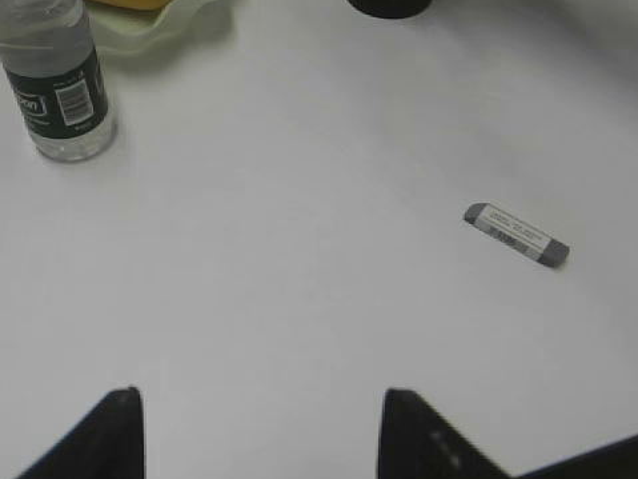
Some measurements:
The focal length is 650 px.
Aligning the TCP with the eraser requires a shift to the right.
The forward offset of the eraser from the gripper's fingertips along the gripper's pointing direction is 30 centimetres.
